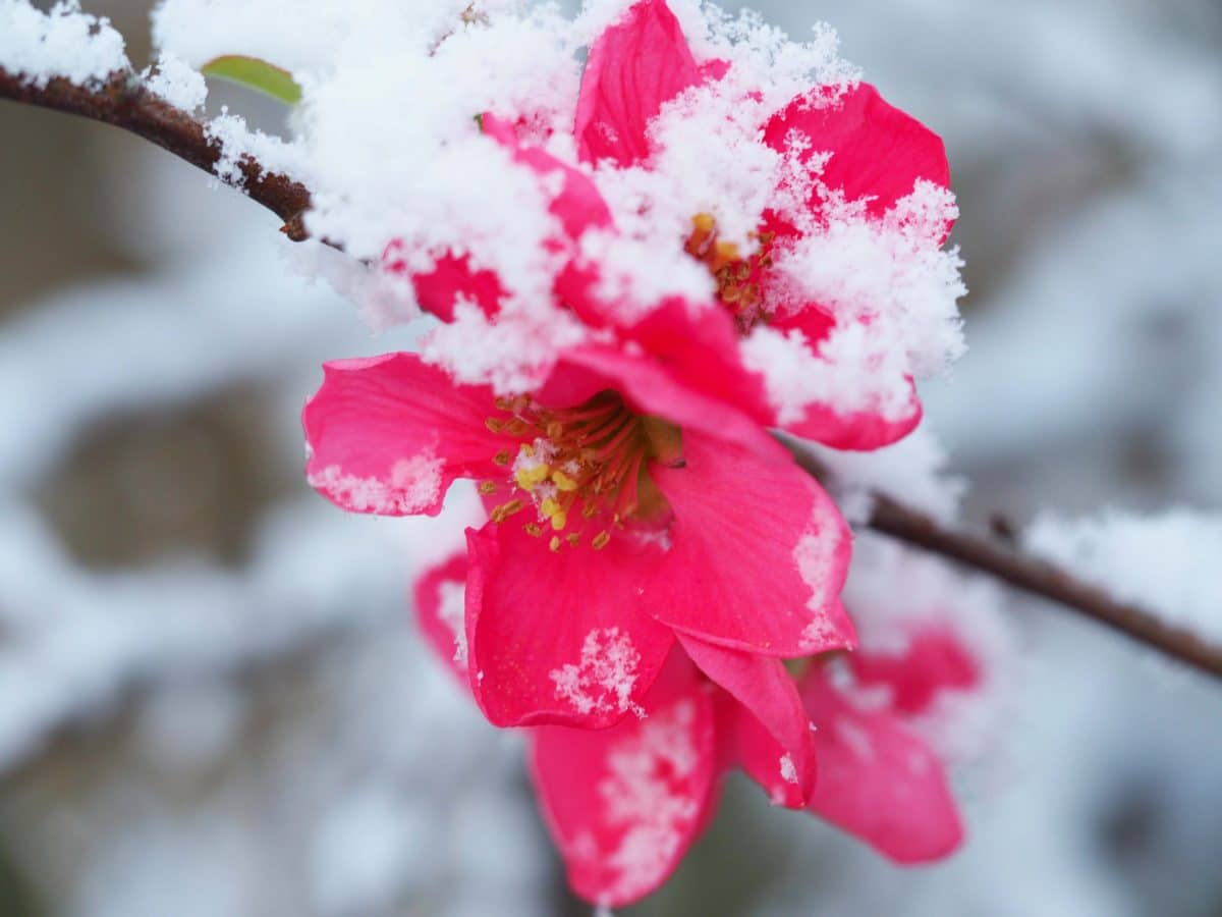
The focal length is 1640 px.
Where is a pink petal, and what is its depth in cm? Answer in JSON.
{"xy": [629, 790], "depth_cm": 14.7}
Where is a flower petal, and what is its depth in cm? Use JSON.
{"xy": [653, 393], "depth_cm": 10.3}
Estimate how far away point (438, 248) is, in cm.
10.9
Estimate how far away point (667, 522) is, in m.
0.129
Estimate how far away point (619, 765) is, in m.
0.148
